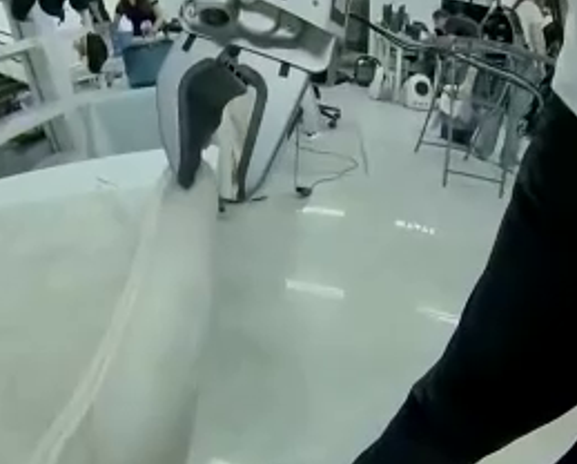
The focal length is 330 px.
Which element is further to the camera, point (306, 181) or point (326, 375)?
point (306, 181)

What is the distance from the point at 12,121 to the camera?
4.864 feet

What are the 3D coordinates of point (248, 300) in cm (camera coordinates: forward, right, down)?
(132.3, -14.8, 25.9)

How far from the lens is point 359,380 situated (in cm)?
105.3

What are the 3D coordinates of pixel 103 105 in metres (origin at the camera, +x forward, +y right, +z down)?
(1.456, -0.788, -0.639)

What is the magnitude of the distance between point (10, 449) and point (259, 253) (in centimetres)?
151.2

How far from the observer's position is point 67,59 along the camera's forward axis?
222.7 cm

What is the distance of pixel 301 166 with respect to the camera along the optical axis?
8.167 feet

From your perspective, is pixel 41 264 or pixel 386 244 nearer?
pixel 41 264

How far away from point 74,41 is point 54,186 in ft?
9.148

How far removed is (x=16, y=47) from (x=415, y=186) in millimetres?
2371

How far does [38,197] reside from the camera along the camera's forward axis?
307 mm

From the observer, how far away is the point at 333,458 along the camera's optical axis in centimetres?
81.4

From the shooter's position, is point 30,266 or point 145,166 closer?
point 30,266

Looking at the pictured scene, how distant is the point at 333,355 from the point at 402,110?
354.7 centimetres

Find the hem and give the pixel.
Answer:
(154, 340)

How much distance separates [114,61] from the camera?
1.985 m

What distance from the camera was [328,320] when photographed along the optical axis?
1271 millimetres
